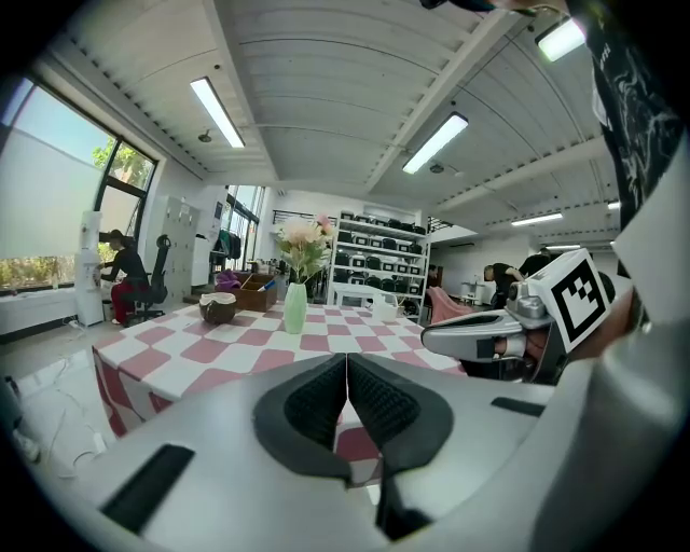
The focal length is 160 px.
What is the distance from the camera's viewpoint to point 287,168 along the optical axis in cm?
280.6

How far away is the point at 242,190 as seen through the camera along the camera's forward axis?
421.8 centimetres

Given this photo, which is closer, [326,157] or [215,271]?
[326,157]

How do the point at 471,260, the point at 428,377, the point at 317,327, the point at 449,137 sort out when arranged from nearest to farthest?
the point at 428,377
the point at 317,327
the point at 449,137
the point at 471,260

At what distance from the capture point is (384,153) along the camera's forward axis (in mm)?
2201

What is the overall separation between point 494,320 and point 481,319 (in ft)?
0.06

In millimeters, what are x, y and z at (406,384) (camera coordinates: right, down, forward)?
(28, 49, 62)

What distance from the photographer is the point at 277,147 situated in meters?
2.17

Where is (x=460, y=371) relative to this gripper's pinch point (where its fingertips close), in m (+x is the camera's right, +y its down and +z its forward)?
(0.225, 0.140, 0.148)

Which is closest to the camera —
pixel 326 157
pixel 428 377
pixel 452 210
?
pixel 428 377

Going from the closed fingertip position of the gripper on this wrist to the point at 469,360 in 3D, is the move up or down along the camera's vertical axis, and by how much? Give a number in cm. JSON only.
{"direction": "down", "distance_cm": 2.9}

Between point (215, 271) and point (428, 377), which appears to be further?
point (215, 271)

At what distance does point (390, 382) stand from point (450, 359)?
355mm

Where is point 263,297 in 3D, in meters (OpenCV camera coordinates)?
(-0.268, 0.072, 0.505)

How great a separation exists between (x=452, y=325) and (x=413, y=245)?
346.6cm

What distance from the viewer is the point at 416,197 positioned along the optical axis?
3406 millimetres

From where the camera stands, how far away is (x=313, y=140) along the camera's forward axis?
2.04 m

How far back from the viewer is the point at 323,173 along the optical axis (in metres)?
2.95

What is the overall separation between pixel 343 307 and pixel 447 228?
5663 millimetres

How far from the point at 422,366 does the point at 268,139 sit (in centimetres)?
312.6

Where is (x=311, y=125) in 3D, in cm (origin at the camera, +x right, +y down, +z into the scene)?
(-45.7, -204.3, 172.9)

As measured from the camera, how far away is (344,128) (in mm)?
1780

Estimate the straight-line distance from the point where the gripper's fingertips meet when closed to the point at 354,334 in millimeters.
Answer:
337

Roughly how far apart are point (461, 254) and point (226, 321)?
649.1 centimetres

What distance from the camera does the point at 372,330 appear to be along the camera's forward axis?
0.48 meters

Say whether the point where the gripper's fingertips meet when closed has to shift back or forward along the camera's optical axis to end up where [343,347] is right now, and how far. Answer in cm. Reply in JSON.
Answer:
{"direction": "forward", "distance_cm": 23.6}

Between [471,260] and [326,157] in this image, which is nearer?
[326,157]
